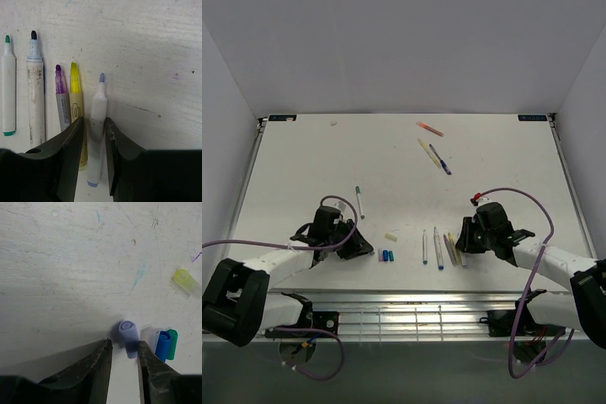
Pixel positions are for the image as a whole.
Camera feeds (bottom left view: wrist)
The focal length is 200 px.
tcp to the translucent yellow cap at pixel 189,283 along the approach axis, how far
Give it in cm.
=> 5 cm
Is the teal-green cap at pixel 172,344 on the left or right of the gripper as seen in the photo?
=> Right
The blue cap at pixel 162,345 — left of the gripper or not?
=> No
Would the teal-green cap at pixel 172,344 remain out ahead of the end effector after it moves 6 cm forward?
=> No
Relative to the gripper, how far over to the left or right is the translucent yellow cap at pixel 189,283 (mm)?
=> Right 55 mm
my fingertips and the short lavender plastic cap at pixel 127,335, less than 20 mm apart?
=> Yes
